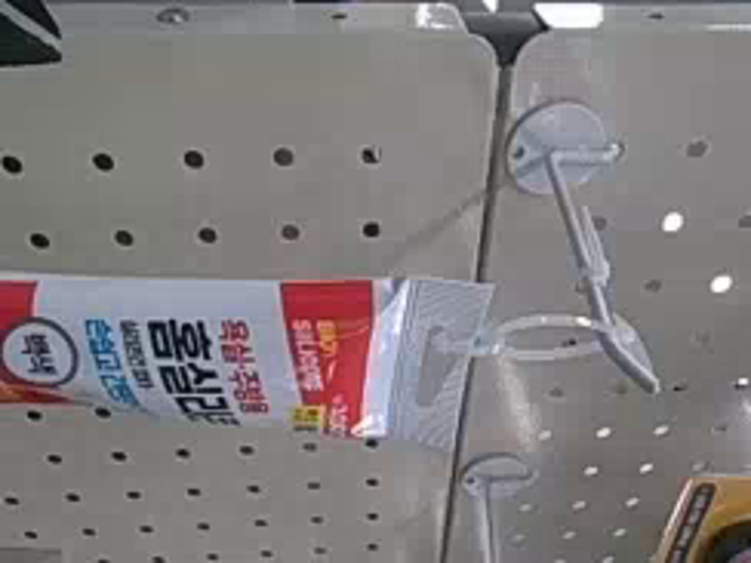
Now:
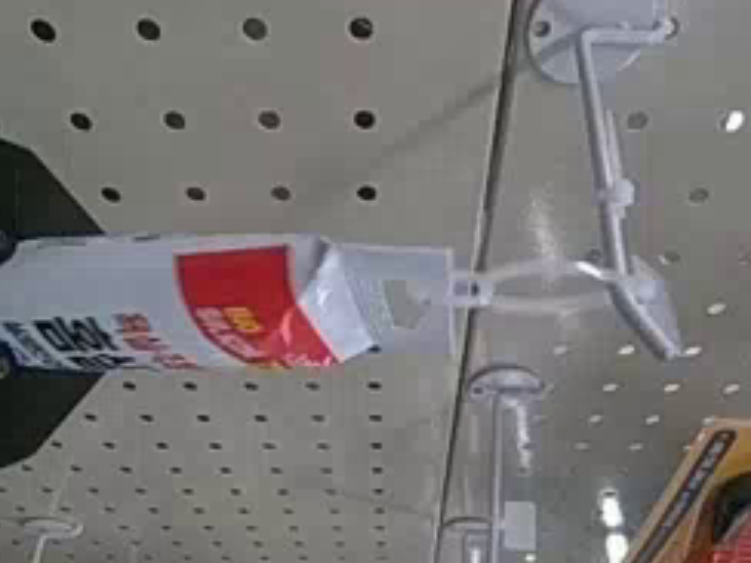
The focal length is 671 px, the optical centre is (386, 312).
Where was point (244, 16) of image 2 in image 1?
[275, 147]
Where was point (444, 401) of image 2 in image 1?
[435, 498]
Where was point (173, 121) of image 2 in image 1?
[206, 236]
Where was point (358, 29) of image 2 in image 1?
[369, 156]
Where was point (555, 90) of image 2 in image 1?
[531, 200]
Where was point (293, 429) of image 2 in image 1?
[292, 533]
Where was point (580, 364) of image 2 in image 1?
[562, 449]
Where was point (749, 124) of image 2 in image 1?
[687, 224]
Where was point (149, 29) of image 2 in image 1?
[194, 158]
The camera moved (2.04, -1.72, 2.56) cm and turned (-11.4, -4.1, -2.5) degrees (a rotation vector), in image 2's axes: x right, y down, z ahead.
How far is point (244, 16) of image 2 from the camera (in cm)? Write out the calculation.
Same point in image 1: (275, 147)
Lens distortion: small
Without the rotation = (275, 147) rotated by (11.4, 4.1, 2.5) degrees = (328, -6)
Disparity in x = 328 − 244 = 84 px
Pixels from centre = 328 − 386 = -58 px
Depth = (focal length × move right − pixels from centre × move ahead) ÷ disparity = (671 × 2.04 − (-58) × 2.56) ÷ 84 = (1368.84 − (-148.48)) ÷ 84 = 1517.32 ÷ 84 = 18.1 cm
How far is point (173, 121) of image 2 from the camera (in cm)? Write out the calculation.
Same point in image 1: (206, 236)
Lens distortion: small
Without the rotation = (206, 236) rotated by (11.4, 4.1, 2.5) degrees = (256, 91)
Disparity in x = 256 − 173 = 83 px
Pixels from centre = 256 − 386 = -130 px
Depth = (focal length × move right − pixels from centre × move ahead) ÷ disparity = (671 × 2.04 − (-130) × 2.56) ÷ 83 = (1368.84 − (-332.8)) ÷ 83 = 1701.64 ÷ 83 = 20.5 cm
